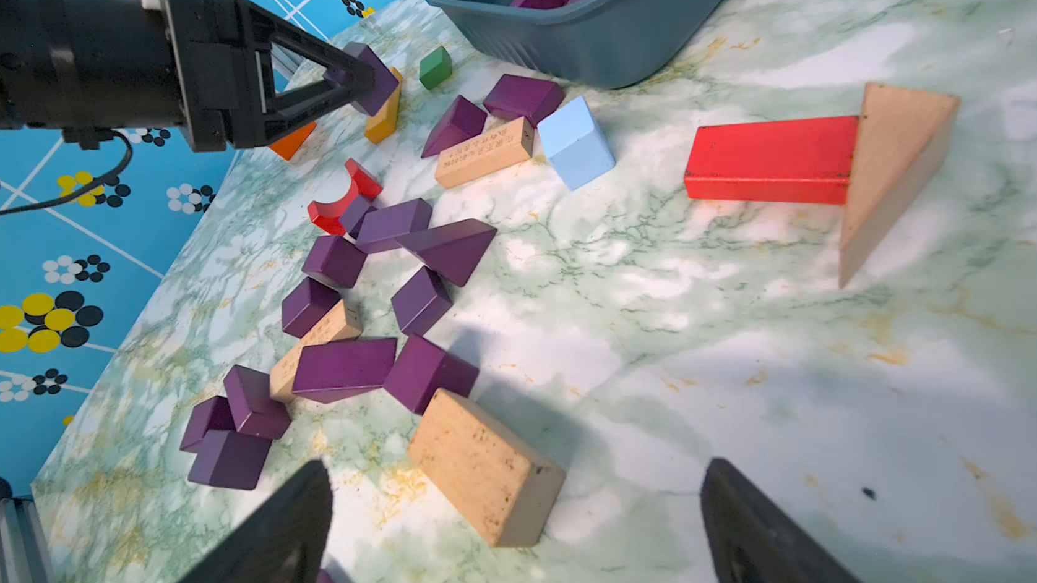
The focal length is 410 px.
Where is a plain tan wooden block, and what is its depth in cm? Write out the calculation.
Location: (495, 477)
Endpoints: (419, 426), (545, 520)
Span in the image = sqrt((545 - 419)^2 + (520 - 426)^2) = 157 px
Physical span ≈ 6.1 cm
Distance = focal length * physical span / span in the image = 410 * 6.1 / 157 = 15.9 cm
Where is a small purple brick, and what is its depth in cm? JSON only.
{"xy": [343, 369], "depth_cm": 25.0}
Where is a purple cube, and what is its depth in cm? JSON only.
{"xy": [425, 369], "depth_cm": 19.5}
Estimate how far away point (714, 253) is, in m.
0.179
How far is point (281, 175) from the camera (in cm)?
50.7
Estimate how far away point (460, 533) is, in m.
0.179
